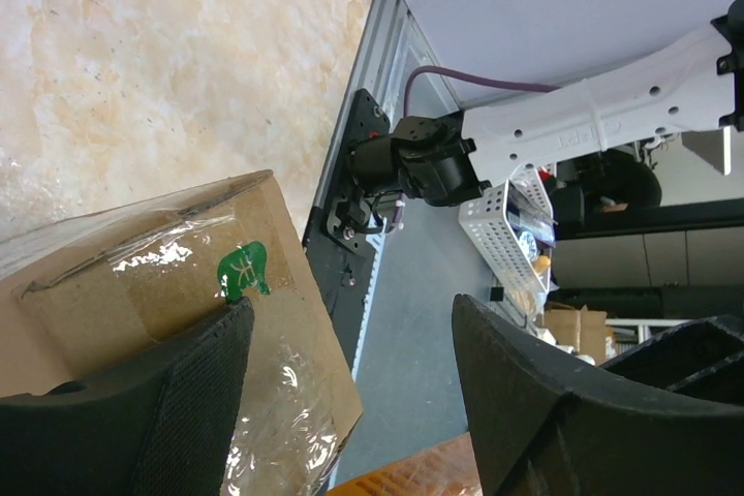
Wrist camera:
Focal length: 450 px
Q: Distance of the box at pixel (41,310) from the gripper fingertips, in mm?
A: approximately 86 mm
